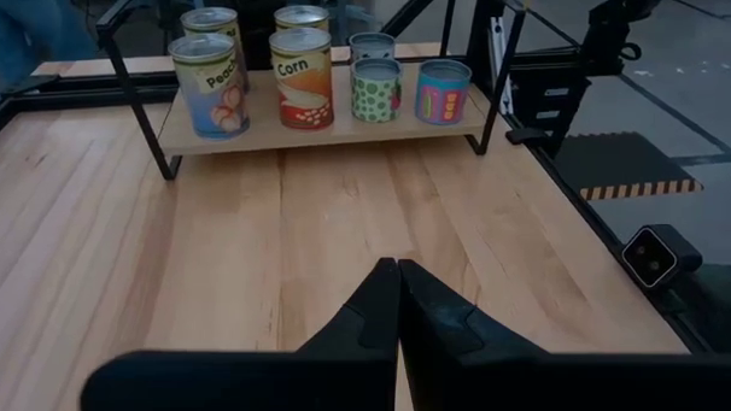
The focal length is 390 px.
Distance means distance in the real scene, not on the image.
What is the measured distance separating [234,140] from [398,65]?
0.219m

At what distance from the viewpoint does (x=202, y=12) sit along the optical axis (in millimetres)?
483

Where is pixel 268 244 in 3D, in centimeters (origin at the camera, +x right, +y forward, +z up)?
(-10.2, 41.0, -4.1)

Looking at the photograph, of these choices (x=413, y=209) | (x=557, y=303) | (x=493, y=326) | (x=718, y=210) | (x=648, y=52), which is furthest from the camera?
(x=648, y=52)

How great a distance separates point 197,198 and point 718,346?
0.531m

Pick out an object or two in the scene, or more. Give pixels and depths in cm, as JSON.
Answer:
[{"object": "corn can", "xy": [300, 75], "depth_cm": 43.4}, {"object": "shelf", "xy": [340, 123], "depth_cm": 49.9}, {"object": "peach can", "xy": [209, 86], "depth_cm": 42.5}]

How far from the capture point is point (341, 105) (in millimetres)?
534

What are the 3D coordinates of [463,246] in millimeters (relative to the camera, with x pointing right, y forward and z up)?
(104, 411, -43)

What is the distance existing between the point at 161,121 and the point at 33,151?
164 millimetres

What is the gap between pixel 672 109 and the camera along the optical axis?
251.8 cm

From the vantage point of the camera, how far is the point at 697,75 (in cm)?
290.3

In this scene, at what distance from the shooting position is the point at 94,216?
1.432 ft

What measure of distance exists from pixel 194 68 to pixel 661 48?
13.543 feet

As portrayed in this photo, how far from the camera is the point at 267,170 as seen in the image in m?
0.501

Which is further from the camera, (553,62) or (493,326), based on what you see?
(553,62)

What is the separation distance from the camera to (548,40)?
3.225 m

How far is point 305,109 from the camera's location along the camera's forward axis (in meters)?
0.462

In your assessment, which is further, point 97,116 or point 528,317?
point 97,116
